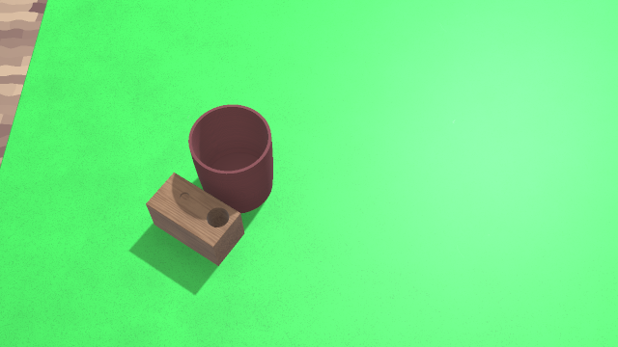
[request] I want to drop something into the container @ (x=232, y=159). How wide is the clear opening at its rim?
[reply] roughly 0.10 m
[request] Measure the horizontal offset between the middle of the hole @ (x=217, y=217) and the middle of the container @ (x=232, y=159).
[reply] roughly 0.09 m
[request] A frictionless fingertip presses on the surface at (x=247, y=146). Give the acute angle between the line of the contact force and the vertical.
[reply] roughly 86 degrees
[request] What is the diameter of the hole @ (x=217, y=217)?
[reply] roughly 0.03 m
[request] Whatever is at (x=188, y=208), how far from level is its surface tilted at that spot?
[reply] roughly 0 degrees
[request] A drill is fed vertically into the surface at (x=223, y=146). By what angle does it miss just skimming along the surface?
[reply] roughly 3 degrees
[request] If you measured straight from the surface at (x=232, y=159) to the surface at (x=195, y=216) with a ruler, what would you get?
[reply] roughly 0.13 m
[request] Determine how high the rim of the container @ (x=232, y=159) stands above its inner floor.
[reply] roughly 0.11 m
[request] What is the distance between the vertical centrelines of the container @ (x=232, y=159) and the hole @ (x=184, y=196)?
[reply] roughly 0.08 m
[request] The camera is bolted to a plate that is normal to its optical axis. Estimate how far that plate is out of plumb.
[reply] roughly 59 degrees
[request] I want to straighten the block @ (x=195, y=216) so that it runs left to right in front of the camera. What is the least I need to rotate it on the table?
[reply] roughly 34 degrees
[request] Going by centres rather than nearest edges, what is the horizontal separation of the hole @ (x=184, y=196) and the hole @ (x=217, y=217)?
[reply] roughly 0.05 m
